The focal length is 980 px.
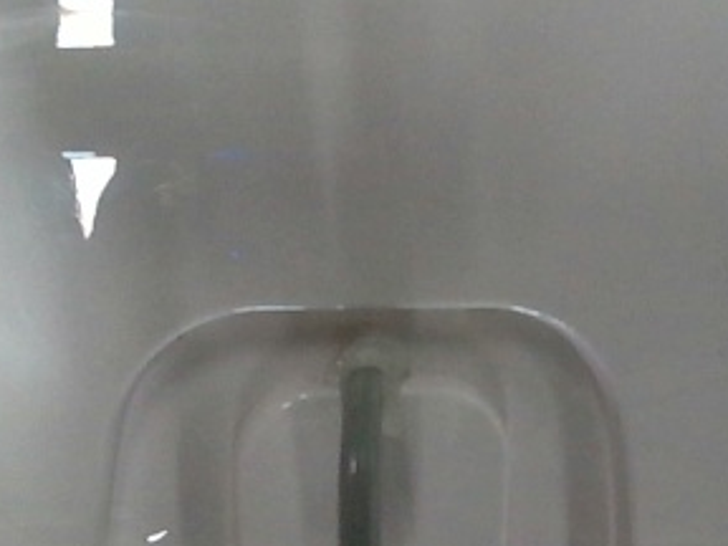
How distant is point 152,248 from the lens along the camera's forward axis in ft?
0.597

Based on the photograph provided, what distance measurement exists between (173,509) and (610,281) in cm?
9.4

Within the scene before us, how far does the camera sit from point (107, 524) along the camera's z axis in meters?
0.187

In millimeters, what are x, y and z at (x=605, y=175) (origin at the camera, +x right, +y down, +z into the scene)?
(45, -18, 183)

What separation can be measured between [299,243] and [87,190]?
3.9 cm

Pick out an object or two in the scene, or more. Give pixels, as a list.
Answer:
- clear handle (360, 473)

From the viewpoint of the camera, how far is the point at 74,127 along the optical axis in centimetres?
17.8

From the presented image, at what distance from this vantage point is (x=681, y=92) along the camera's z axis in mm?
180

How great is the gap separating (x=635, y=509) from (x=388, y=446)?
0.053 metres

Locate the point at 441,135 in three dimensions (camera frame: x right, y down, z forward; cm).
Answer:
(1.4, -2.5, 18.0)

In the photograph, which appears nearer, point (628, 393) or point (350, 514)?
point (350, 514)

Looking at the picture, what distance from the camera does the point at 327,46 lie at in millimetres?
176

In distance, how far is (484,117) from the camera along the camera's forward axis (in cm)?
18.0

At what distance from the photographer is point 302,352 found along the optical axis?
186mm

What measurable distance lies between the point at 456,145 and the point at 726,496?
9.0 centimetres

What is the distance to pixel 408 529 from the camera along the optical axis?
0.187 m
